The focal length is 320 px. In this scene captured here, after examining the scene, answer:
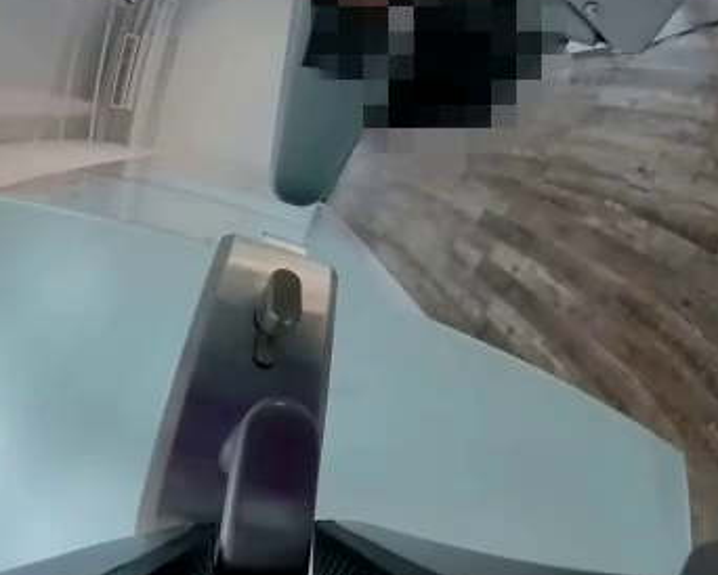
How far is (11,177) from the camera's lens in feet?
3.669

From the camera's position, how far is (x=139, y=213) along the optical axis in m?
1.320

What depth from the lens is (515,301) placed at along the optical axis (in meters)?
1.341

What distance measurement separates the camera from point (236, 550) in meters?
0.067

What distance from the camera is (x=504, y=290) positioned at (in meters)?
1.411
